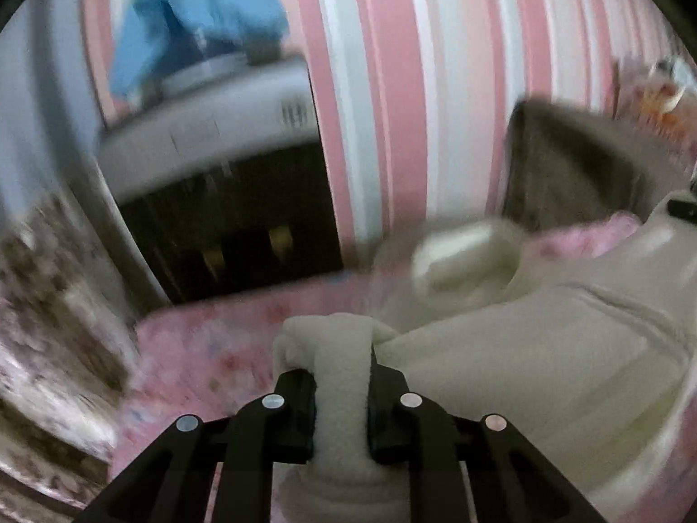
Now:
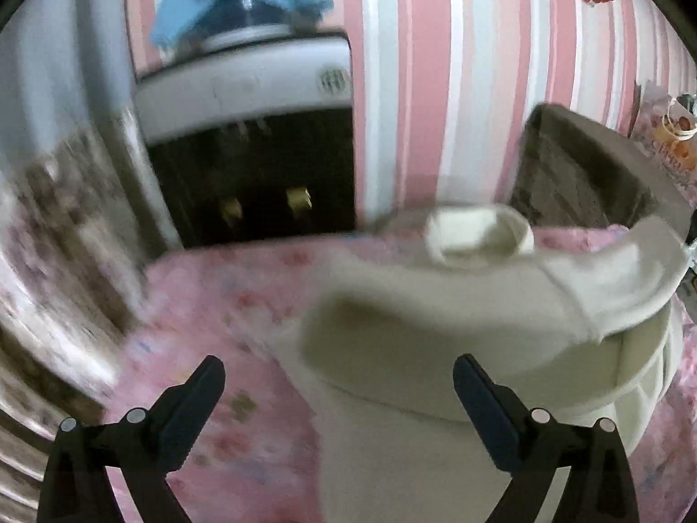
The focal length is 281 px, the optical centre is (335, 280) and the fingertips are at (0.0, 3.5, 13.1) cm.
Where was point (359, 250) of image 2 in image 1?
[342, 295]
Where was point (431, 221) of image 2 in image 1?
[417, 251]
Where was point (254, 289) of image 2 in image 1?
[238, 349]
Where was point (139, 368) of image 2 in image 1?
[132, 437]
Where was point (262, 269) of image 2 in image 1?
[245, 326]
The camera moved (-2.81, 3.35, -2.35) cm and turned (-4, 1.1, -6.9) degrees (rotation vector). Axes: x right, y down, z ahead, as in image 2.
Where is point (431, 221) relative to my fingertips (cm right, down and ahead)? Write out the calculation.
Match in image 1: (417, 251)
Lens distortion: too large to triangulate
Depth ~ 34.3 cm
Right of the camera ~ 12.3 cm
Down from the camera ~ -7.6 cm
Offset = (right, down, depth) - fingertips = (12.3, -7.6, 34.3) - (0.0, 3.5, 13.1) = (12.3, -11.1, 21.2) cm
Between the fingers? no
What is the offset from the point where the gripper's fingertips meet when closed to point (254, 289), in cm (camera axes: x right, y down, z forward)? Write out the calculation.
Match in image 1: (238, 349)
Lens distortion: too large to triangulate
Depth ~ 33.1 cm
Right of the camera ~ -9.9 cm
Down from the camera ~ 1.0 cm
Offset = (right, down, depth) - fingertips = (-9.9, 1.0, 33.1) - (0.0, 3.5, 13.1) = (-9.9, -2.5, 20.0) cm
Between the fingers? no
